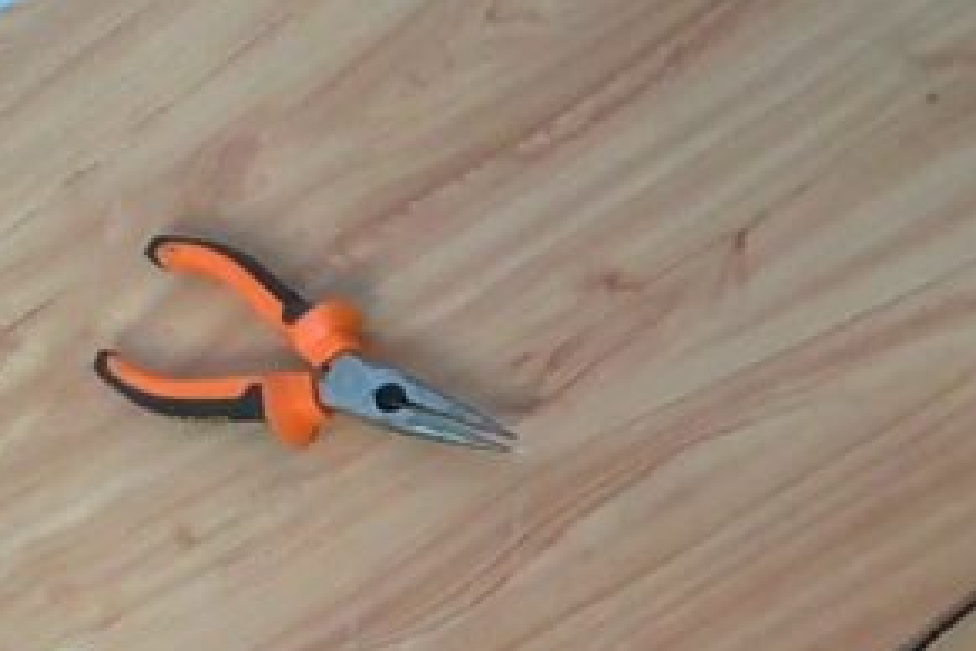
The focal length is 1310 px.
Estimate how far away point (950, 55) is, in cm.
37.4
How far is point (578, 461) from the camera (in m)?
0.385
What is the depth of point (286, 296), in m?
0.420
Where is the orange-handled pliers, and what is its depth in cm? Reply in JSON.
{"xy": [343, 380], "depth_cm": 40.2}
